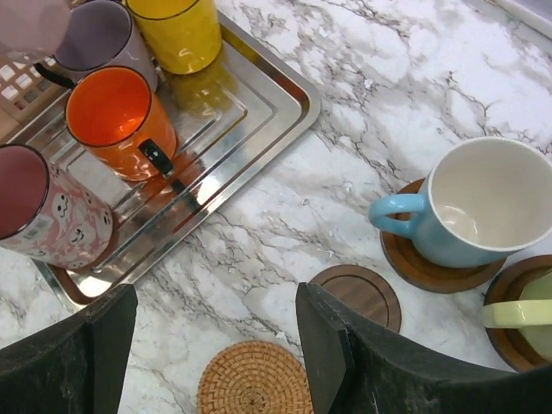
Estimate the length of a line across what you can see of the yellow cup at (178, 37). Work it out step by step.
Physical size: about 8.5 cm
Opposite edges: (144, 37), (220, 37)
Apparent size = 220 - 144 = 76 px
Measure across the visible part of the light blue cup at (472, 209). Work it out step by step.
Physical size: about 7.7 cm
Opposite edges: (439, 161), (504, 256)
Apparent size = sqrt((504 - 439)^2 + (256 - 161)^2) = 115 px
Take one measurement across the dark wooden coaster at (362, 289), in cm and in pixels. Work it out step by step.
Physical size: about 7.6 cm
Opposite edges: (328, 268), (401, 315)
Apparent size = sqrt((401 - 328)^2 + (315 - 268)^2) = 87 px
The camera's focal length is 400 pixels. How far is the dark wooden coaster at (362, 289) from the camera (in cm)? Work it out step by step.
Depth = focal length * physical size / apparent size = 400 * 7.6 / 87 = 34.9 cm
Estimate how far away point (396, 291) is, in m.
0.359
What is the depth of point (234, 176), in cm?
41.6
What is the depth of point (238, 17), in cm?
47.7
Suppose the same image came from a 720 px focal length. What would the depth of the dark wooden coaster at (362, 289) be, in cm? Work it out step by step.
Depth = focal length * physical size / apparent size = 720 * 7.6 / 87 = 62.9 cm
